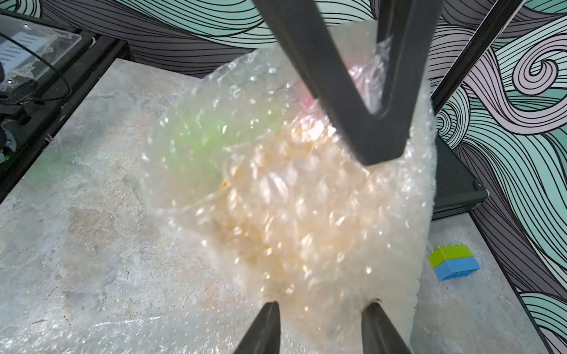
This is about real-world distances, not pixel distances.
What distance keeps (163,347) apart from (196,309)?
0.124 feet

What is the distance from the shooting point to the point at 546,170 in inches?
15.29

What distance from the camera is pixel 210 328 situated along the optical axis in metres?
0.265

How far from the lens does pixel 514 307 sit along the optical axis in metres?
0.375

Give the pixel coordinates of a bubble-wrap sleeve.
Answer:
(301,205)

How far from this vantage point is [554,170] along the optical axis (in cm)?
37.8

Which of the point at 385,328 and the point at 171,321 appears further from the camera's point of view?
the point at 171,321

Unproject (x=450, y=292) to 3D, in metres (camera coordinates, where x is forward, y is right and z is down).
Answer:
(0.367, 0.268, 0.172)

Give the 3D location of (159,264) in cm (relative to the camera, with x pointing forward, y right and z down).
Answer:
(29.5, -13.3, 9.0)

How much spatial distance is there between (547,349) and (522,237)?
16.9 cm

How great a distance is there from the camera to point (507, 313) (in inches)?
14.36

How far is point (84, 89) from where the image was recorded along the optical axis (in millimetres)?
432

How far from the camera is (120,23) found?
0.516 m

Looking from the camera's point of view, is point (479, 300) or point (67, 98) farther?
point (67, 98)

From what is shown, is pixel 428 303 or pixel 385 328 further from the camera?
pixel 428 303

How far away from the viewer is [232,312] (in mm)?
279

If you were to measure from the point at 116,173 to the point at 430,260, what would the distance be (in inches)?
19.06

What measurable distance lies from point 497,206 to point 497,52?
0.319 metres
